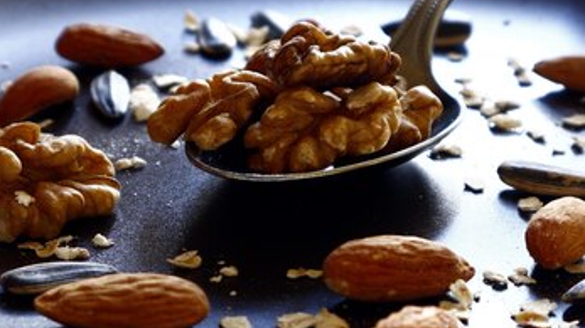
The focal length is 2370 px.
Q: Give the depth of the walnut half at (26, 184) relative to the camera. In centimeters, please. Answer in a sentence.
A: Along the camera's viewing axis, the walnut half at (26, 184) is 35 centimeters out.
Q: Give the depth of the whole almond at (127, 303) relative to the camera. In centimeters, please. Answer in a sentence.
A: Along the camera's viewing axis, the whole almond at (127, 303) is 32 centimeters out.
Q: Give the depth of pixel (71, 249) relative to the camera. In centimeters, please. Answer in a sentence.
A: Along the camera's viewing axis, pixel (71, 249) is 34 centimeters out.
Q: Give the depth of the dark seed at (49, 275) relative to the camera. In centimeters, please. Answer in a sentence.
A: Along the camera's viewing axis, the dark seed at (49, 275) is 33 centimeters out.
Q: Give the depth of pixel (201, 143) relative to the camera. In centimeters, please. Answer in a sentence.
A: Along the camera's viewing axis, pixel (201, 143) is 36 centimeters out.
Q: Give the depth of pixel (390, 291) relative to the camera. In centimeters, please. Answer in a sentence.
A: Along the camera's viewing axis, pixel (390, 291) is 32 centimeters out.
